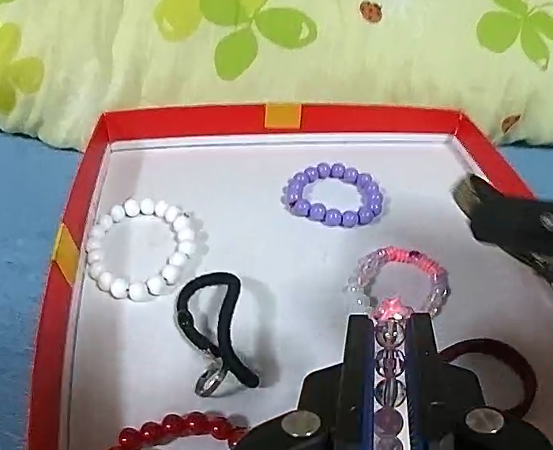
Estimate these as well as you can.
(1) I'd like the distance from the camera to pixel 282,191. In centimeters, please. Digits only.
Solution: 29.6
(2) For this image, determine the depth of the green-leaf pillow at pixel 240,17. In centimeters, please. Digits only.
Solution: 33.1
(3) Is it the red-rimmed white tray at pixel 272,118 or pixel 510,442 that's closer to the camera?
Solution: pixel 510,442
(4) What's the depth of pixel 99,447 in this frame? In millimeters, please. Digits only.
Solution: 171
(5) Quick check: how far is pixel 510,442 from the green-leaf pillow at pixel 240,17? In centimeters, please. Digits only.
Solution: 33.0
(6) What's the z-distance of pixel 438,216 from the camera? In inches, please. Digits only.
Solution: 11.3
